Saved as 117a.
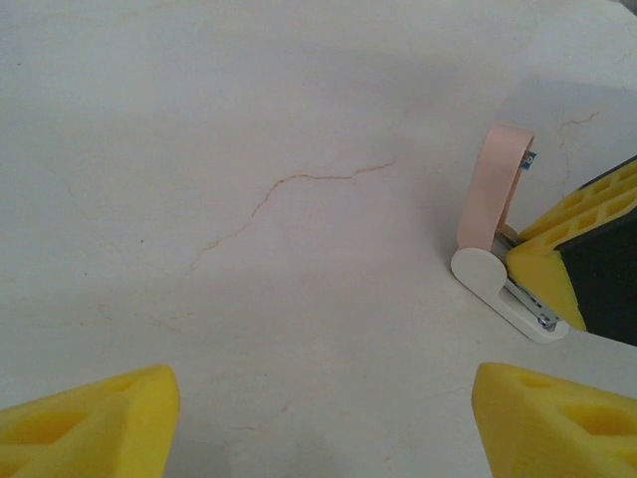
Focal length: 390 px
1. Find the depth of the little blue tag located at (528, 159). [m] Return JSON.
{"result_m": 0.154}
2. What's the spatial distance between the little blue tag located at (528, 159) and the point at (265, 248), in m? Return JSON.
{"result_m": 0.114}
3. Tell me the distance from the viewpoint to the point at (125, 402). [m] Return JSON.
{"result_m": 0.072}
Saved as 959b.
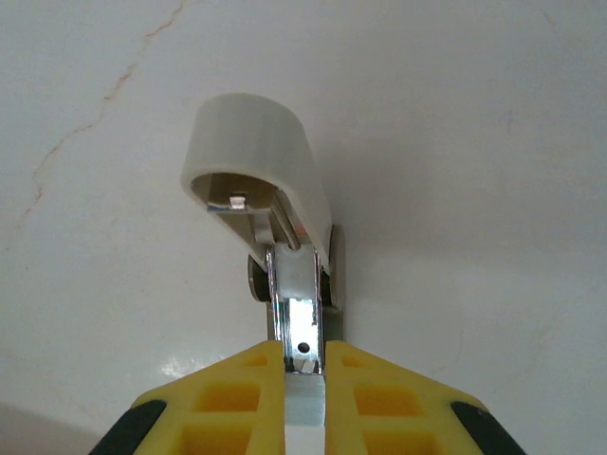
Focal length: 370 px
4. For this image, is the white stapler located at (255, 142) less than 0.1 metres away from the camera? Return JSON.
{"result": true}
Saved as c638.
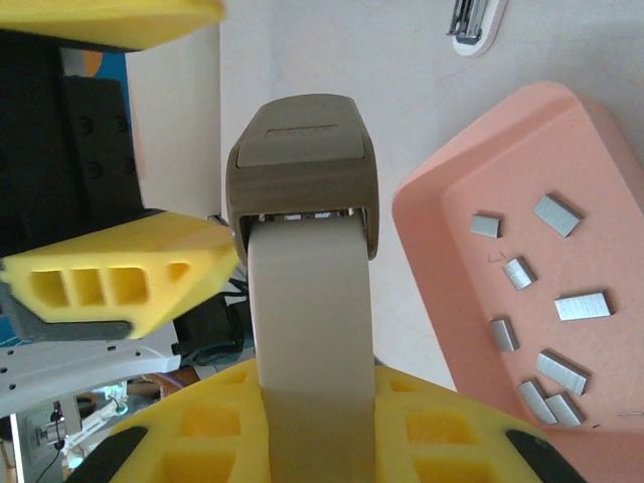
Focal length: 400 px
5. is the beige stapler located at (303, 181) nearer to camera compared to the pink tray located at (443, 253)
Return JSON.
{"result": true}
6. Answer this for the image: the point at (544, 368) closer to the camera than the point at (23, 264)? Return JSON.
{"result": false}
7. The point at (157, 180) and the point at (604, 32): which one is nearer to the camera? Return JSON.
{"result": "point at (604, 32)"}
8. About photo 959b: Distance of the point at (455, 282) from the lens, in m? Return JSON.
{"result_m": 0.125}
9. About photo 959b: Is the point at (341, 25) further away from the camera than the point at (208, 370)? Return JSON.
{"result": true}
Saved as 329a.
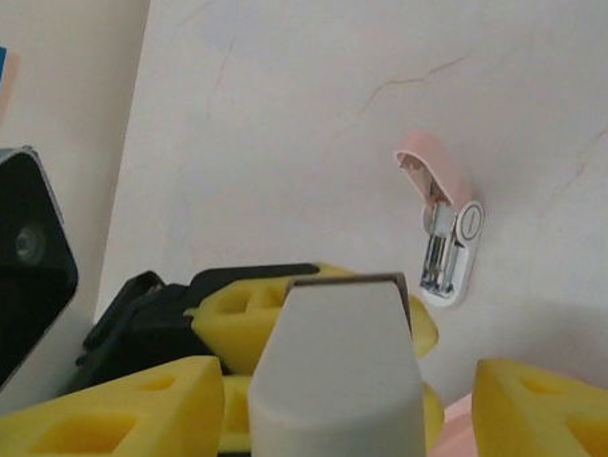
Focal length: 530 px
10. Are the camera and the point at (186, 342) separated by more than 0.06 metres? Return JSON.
{"result": true}
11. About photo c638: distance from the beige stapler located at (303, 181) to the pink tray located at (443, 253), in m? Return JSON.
{"result_m": 0.214}
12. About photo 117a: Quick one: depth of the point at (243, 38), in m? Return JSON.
{"result_m": 0.244}
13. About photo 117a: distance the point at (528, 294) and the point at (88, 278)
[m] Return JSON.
{"result_m": 0.186}
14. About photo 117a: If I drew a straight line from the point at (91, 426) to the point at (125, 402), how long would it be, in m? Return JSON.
{"result_m": 0.009}
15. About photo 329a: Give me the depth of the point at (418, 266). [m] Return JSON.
{"result_m": 0.333}
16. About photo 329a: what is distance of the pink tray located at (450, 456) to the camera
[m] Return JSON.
{"result_m": 0.295}
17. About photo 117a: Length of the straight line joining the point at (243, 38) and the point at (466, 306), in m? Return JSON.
{"result_m": 0.206}
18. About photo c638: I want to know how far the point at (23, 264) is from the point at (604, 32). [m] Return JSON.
{"result_m": 0.257}
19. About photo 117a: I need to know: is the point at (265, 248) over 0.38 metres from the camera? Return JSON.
{"result": false}
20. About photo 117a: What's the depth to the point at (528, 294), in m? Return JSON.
{"result_m": 0.179}
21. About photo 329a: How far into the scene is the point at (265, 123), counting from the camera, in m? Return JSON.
{"result_m": 0.467}
